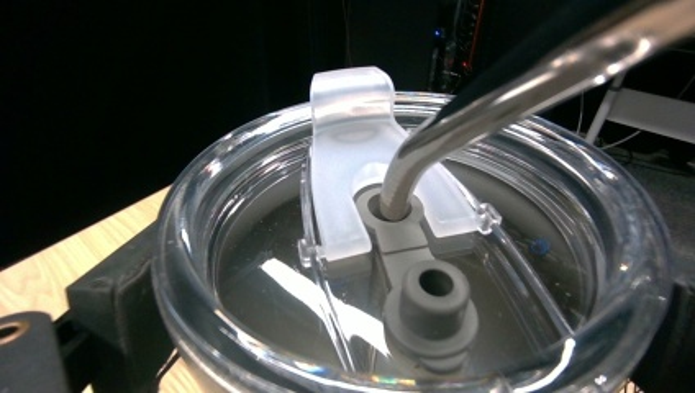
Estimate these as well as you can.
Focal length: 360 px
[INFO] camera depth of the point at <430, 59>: 175 centimeters
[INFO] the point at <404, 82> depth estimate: 173 centimeters
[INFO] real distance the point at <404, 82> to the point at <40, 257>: 158 centimeters
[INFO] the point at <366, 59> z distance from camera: 156 centimeters
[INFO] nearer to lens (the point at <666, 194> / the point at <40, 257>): the point at <40, 257>
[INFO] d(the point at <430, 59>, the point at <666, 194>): 123 centimeters
